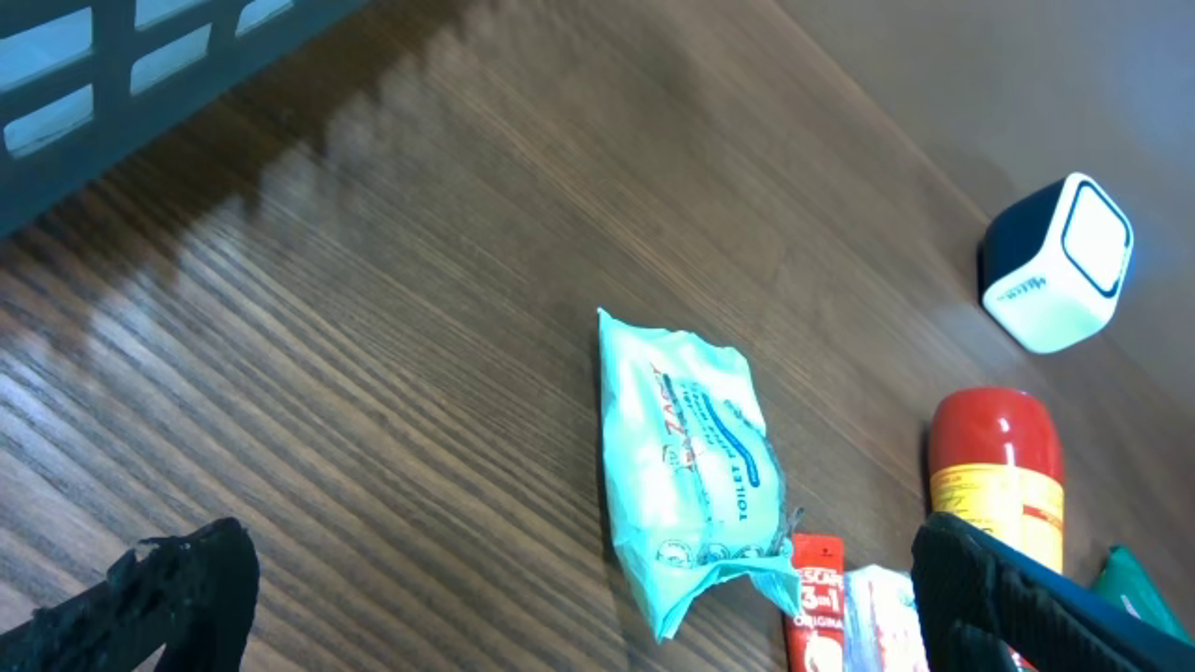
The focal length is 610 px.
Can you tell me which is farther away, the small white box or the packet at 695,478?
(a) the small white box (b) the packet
a
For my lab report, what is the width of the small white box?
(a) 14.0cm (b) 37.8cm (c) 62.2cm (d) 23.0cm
a
